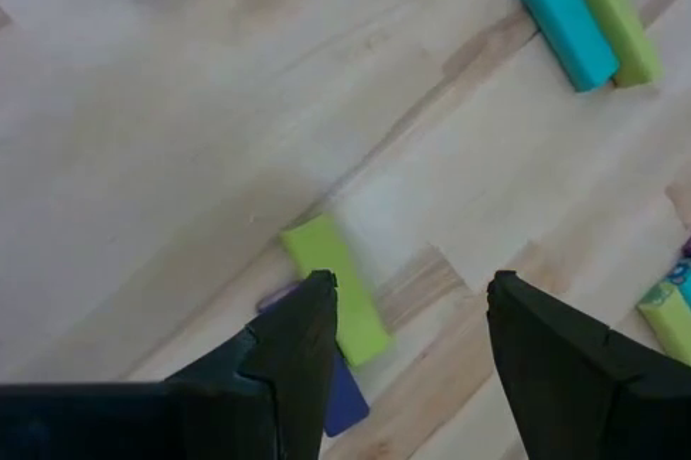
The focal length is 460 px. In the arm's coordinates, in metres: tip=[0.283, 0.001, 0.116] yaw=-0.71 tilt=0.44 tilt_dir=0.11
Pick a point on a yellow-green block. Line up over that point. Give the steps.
Yellow-green block: pixel (313, 241)
Spot straight below the gripper: (319, 243)
Offset right in the image ≈ -0.003 m
Offset up in the image ≈ 0.001 m
Image right, in the arm's axes = (cos(yaw), sin(yaw)) = (cos(-0.71), sin(-0.71)) = (0.758, -0.652)
Image up, in the arm's axes = (-sin(yaw), cos(yaw)) = (0.652, 0.758)
Move = offset right × image right + offset up × image up = -0.003 × (0.758, -0.652) + 0.001 × (0.652, 0.758) = (-0.002, 0.003) m
Target = tip + move = (0.283, 0.001) + (-0.002, 0.003) = (0.281, 0.004) m
Distance to move = √((-0.002)² + 0.003²) = 0.004 m
Lined up already (within 0.02 m)? 0.004 < 0.02, so yes
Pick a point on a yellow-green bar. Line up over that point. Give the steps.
Yellow-green bar: pixel (666, 310)
Spot straight below the gripper: (319, 243)
Offset right in the image ≈ 0.219 m
Offset up in the image ≈ -0.049 m
Image right, in the arm's axes = (cos(yaw), sin(yaw)) = (cos(-0.71), sin(-0.71)) = (0.758, -0.652)
Image up, in the arm's axes = (-sin(yaw), cos(yaw)) = (0.652, 0.758)
Move = offset right × image right + offset up × image up = 0.219 × (0.758, -0.652) + (-0.049) × (0.652, 0.758) = (0.134, -0.180) m
Target = tip + move = (0.283, 0.001) + (0.134, -0.180) = (0.417, -0.179) m
Distance to move = √(0.134² + (-0.180)²) = 0.224 m
Lined up already (within 0.02 m)? 0.224 ≥ 0.02, so no
